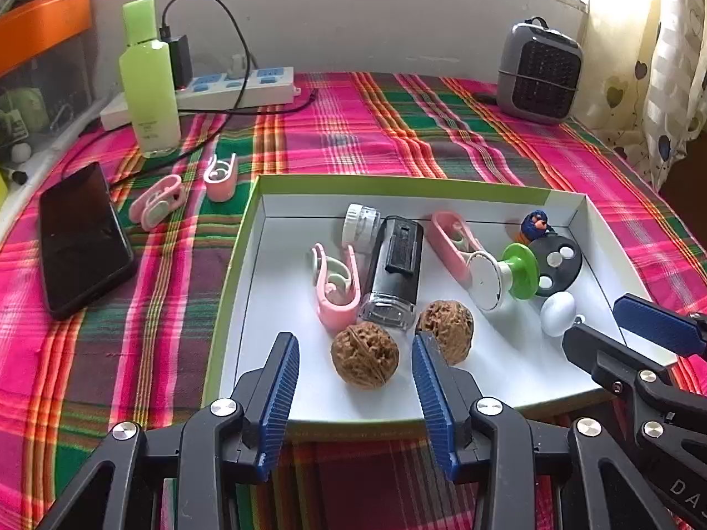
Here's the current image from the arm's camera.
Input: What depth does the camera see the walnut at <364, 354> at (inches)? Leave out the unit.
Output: 5.5
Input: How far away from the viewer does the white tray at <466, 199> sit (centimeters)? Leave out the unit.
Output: 22.0
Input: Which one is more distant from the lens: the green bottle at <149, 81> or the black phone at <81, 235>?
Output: green bottle
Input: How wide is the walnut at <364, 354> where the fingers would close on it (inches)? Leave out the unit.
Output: 1.2
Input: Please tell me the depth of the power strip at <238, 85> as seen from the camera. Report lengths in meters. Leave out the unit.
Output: 0.346
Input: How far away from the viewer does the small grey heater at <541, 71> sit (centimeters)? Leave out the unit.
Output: 34.5
